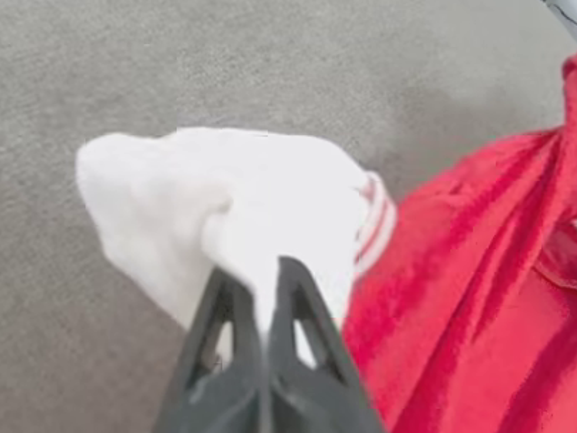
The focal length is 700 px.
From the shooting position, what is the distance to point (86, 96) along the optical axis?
293mm

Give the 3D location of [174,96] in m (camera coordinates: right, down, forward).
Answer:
(-0.052, -0.056, 0.318)

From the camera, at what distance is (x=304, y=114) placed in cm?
35.1

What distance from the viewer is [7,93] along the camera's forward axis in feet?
0.903

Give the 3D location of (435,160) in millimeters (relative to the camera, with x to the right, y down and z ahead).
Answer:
(81, -33, 394)

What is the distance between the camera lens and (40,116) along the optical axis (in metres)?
0.278

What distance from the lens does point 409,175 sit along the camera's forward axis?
1.223 ft

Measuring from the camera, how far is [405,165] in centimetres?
37.6

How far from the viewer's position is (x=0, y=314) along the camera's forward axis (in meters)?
0.230

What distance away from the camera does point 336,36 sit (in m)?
0.408

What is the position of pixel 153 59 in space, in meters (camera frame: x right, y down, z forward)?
(-0.064, -0.075, 0.325)

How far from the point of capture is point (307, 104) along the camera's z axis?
35.9 centimetres
